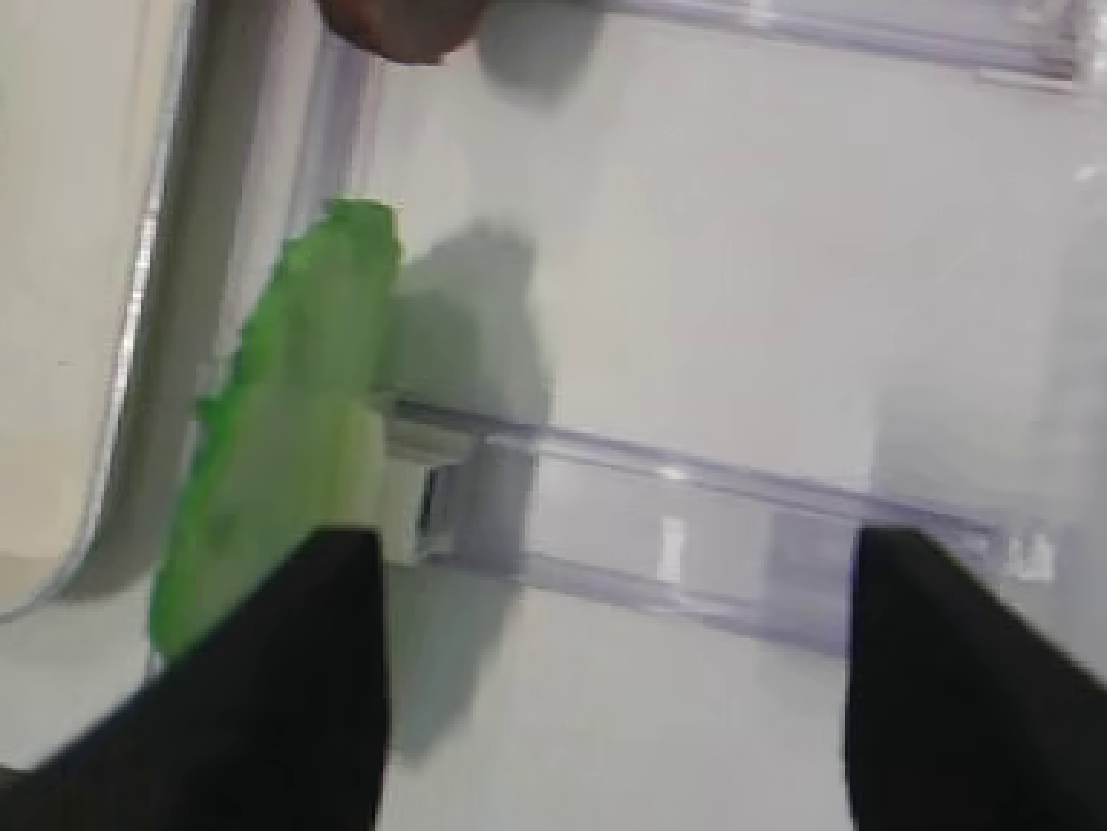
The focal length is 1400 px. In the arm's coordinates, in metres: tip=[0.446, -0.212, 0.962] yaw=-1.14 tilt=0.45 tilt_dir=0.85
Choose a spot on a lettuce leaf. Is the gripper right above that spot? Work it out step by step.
Lettuce leaf: at (295, 434)
Spot straight below the gripper: (774, 474)
Offset right in the image ≈ -0.076 m
Offset up in the image ≈ 0.010 m
Image right, in the arm's axes = (cos(yaw), sin(yaw)) = (cos(-1.14), sin(-1.14)) = (0.418, -0.909)
Image up, in the arm's axes = (-sin(yaw), cos(yaw)) = (0.909, 0.418)
Move = offset right × image right + offset up × image up = -0.076 × (0.418, -0.909) + 0.010 × (0.909, 0.418) = (-0.023, 0.073) m
Target = tip + move = (0.446, -0.212) + (-0.023, 0.073) = (0.423, -0.139) m
Length of the move = √((-0.023)² + 0.073²) = 0.077 m
Lined up (within 0.02 m)? 0.077 ≥ 0.02, so no
